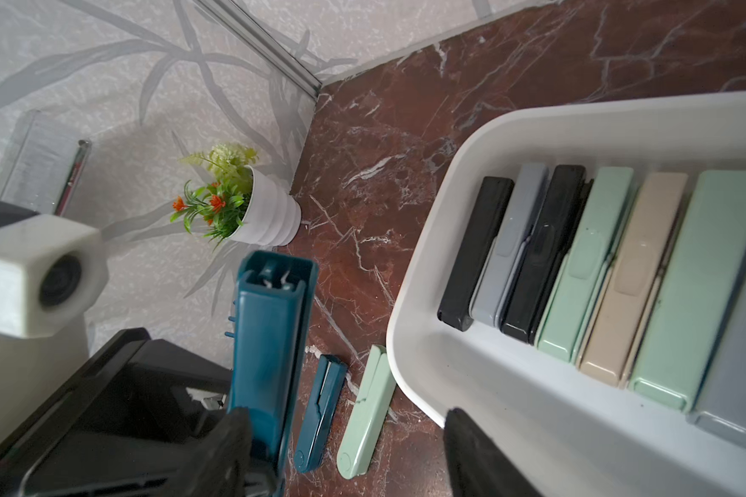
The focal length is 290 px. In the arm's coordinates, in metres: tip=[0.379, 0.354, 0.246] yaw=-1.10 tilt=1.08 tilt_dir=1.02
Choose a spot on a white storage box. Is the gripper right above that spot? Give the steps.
White storage box: at (603, 450)
Spot straight below the gripper: (529, 400)
Offset right in the picture ~ 0.041 m
Offset up in the picture ~ -0.030 m
Picture right, in the arm's axes = (cos(yaw), sin(yaw)) = (cos(-1.10), sin(-1.10)) = (0.454, -0.891)
Picture up, in the arm's axes = (-sin(yaw), cos(yaw)) = (0.891, 0.454)
Move = offset right * picture right + offset up * picture up = 0.041 * (0.454, -0.891) + (-0.030) * (0.891, 0.454) = (-0.008, -0.050) m
Goal = tip + move = (0.379, 0.354) + (-0.008, -0.050) = (0.371, 0.304) m
Distance to move = sqrt((-0.008)**2 + (-0.050)**2) = 0.051 m
Lined up (within 0.02 m)? 0.051 >= 0.02, so no
